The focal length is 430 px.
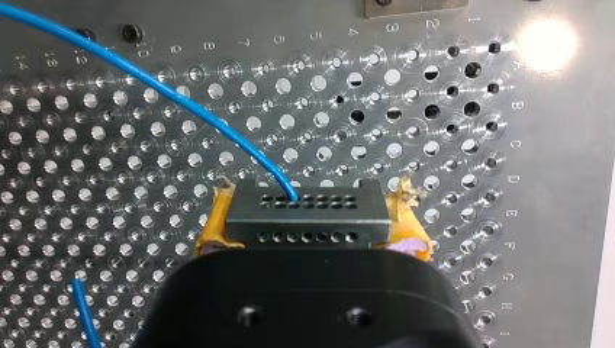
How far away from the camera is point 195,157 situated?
0.269 metres

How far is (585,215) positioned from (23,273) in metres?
0.372

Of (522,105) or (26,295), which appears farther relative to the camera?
(26,295)

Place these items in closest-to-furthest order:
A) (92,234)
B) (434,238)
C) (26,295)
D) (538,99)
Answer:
(538,99) → (434,238) → (92,234) → (26,295)

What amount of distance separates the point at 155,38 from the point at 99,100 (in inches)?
2.16

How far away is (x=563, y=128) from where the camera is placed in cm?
23.0

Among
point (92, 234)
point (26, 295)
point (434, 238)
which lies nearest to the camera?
point (434, 238)

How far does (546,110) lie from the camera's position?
0.229 metres

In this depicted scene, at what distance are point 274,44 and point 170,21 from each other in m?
0.061

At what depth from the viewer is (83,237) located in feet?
0.989

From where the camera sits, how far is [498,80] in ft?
0.748

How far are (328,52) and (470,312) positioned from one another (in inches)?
7.11

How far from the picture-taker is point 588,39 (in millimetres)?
216

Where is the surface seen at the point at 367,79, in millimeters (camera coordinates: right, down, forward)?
(34, -55, 238)

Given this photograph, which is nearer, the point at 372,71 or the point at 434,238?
the point at 372,71

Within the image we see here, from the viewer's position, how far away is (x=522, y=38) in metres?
0.220

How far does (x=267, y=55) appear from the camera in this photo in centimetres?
24.3

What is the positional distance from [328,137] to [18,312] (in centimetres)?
27.6

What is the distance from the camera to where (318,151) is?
256 mm

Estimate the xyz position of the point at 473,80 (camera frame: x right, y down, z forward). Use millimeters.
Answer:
(88, -52, 230)

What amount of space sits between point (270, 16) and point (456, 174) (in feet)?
0.444

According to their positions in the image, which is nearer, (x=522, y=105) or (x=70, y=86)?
(x=522, y=105)

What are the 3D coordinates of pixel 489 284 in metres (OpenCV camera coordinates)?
(0.111, 0.064, 0.265)
